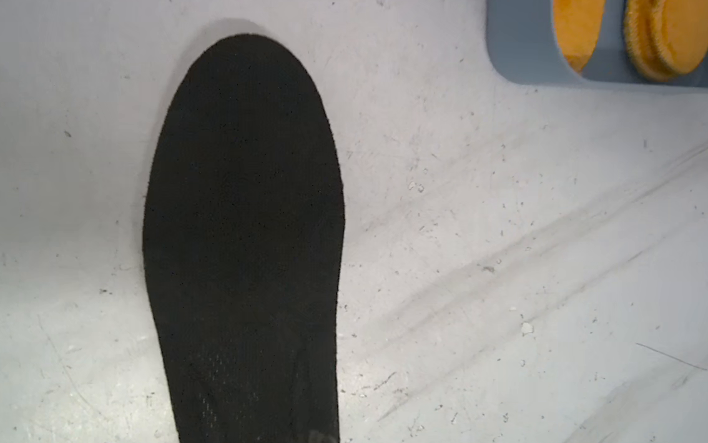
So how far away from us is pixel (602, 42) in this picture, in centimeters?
24.6
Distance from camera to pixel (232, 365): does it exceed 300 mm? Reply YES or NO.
NO
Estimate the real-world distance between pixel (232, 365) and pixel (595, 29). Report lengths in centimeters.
22.7
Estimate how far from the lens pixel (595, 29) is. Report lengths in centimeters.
22.5
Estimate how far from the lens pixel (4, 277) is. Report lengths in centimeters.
12.8
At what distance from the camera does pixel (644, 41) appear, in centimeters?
25.2
